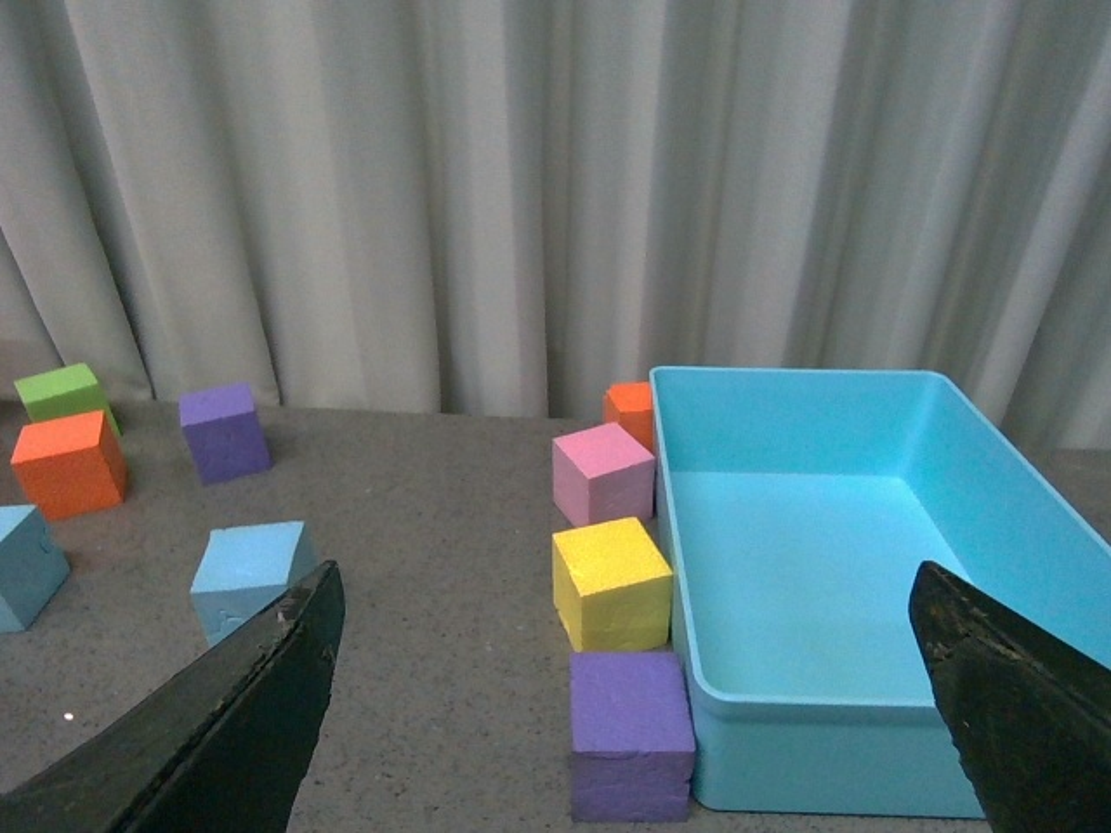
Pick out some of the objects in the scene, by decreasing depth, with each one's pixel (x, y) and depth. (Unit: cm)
1. green cube: [68, 391]; 62.7 cm
2. gray curtain: [488, 207]; 61.3 cm
3. orange cube: [629, 405]; 59.8 cm
4. purple cube: [221, 427]; 58.7 cm
5. blue plastic bin: [801, 511]; 56.5 cm
6. orange cube: [73, 464]; 54.7 cm
7. pink cube: [601, 472]; 51.2 cm
8. light blue cube: [33, 568]; 47.1 cm
9. light blue cube: [242, 570]; 42.1 cm
10. yellow cube: [611, 582]; 41.0 cm
11. purple cube: [634, 747]; 32.4 cm

